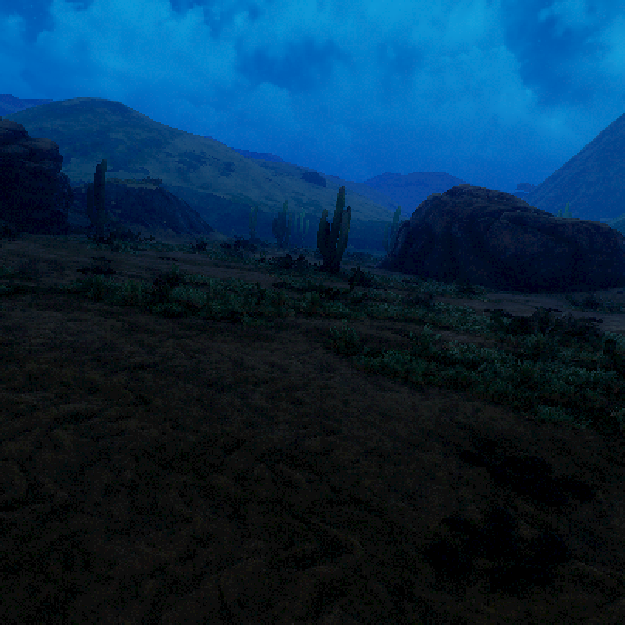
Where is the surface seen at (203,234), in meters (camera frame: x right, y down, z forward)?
(-8.55, -5.98, 38.63)

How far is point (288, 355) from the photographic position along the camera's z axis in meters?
5.74

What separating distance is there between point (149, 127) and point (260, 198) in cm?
2456

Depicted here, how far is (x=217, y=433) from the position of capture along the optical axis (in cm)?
321

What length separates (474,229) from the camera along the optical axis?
24.1 m

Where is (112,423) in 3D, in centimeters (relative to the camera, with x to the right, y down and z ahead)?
(-132, 73, 310)

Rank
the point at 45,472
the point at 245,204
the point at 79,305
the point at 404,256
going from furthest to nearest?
the point at 245,204
the point at 404,256
the point at 79,305
the point at 45,472

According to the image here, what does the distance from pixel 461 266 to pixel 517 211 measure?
334cm

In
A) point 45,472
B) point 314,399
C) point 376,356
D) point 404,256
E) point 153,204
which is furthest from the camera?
point 153,204

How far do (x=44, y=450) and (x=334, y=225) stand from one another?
15.6 m

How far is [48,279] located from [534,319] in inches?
356

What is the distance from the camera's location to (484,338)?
8.86 metres

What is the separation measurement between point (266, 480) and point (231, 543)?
1.95 ft

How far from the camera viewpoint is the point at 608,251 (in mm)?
21824

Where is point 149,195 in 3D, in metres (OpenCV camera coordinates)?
(-11.81, -8.33, 35.72)

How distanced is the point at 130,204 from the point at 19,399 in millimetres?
33966

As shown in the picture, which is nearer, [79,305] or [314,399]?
[314,399]

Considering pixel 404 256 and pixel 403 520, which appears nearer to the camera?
pixel 403 520

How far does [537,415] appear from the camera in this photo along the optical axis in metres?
4.53

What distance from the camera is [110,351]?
4.78 meters

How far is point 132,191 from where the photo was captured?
35716 mm

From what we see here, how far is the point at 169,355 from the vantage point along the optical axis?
16.3 ft

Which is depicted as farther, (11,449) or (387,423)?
(387,423)
